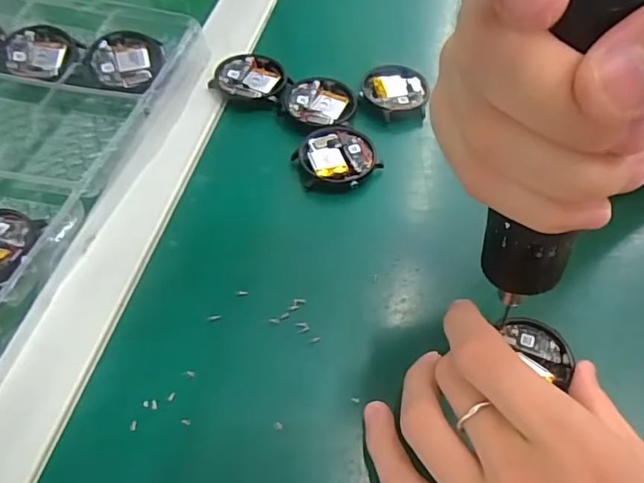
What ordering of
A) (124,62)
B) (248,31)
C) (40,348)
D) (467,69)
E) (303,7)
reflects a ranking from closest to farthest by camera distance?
(467,69)
(40,348)
(124,62)
(248,31)
(303,7)

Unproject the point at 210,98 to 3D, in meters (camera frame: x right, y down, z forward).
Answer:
(-0.068, -0.089, 0.335)

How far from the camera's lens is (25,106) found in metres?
0.336

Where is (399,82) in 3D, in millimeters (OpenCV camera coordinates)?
(54, -106, 342)

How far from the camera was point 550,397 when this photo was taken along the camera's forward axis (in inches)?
5.85

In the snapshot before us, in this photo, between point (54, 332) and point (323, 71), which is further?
point (323, 71)

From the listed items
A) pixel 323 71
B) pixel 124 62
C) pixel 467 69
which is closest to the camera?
pixel 467 69

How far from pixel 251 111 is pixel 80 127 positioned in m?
0.100

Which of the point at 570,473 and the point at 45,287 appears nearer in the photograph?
the point at 570,473

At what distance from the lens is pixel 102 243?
27.1cm

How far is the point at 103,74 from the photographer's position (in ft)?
1.100

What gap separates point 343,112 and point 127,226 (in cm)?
14.7

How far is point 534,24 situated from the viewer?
0.101m

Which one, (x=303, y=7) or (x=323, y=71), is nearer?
(x=303, y=7)

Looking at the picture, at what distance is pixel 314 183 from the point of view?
28.8 centimetres

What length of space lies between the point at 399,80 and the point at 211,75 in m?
0.123

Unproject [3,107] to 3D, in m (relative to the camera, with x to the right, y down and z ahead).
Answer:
(-0.194, -0.080, 0.339)

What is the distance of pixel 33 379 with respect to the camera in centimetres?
22.7

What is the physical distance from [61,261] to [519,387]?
0.225 m

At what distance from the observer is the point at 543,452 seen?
139 mm

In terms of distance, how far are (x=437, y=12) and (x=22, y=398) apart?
75.6 cm

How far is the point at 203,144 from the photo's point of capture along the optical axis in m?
0.316

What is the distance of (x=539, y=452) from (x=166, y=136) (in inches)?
10.65
